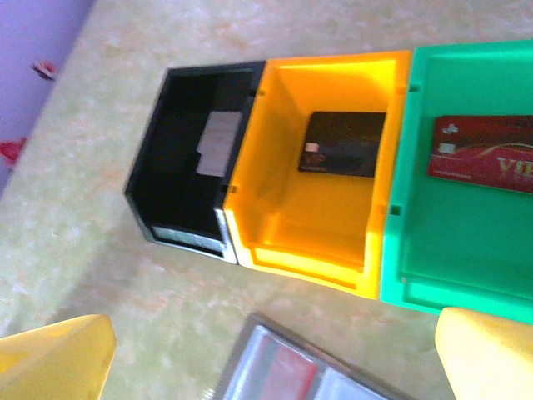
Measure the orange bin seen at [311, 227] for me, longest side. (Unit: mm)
181 millimeters
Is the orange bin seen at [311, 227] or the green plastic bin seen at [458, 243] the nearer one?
the green plastic bin
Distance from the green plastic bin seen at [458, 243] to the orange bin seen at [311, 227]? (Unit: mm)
120 millimeters
